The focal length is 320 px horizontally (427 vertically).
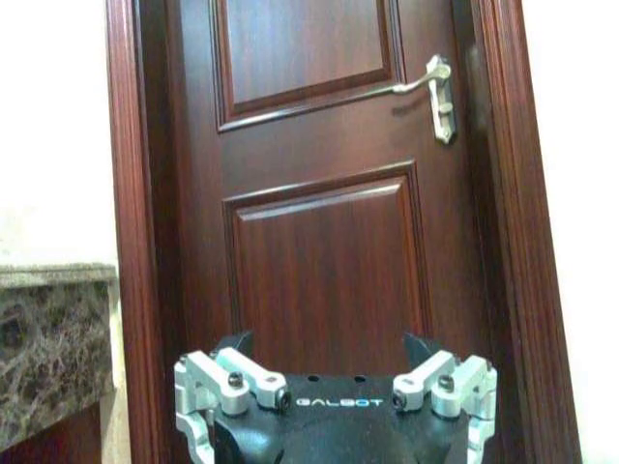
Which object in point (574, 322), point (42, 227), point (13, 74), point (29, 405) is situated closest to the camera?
point (29, 405)

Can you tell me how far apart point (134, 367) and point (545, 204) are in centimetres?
81.8

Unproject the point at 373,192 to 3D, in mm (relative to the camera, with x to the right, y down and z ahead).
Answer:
(133, -72, 707)

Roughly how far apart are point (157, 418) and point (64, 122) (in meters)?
0.547

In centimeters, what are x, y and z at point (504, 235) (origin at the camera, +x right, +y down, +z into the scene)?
(34.6, 0.1, 56.8)

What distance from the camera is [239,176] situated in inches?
29.70

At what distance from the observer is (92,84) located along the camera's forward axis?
70.9 cm

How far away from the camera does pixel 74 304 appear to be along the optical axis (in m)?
0.581

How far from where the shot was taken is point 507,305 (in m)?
0.568

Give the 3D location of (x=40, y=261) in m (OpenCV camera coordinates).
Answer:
(-0.606, 0.044, 0.680)

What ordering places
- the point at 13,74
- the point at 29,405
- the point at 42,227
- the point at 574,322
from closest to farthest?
the point at 29,405 < the point at 574,322 < the point at 42,227 < the point at 13,74

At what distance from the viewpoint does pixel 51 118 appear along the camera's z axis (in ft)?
2.359

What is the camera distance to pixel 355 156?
0.717m

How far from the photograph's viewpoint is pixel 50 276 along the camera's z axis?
510mm

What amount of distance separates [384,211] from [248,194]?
0.322m

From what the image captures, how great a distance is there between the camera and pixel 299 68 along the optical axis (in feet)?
2.452

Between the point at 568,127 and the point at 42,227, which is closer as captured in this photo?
the point at 568,127

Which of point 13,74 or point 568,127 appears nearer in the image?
point 568,127

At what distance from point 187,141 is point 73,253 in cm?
31.1

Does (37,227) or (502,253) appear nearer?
(502,253)

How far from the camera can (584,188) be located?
0.552m

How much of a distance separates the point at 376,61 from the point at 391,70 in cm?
3.7

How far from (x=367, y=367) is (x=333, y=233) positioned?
0.777 feet
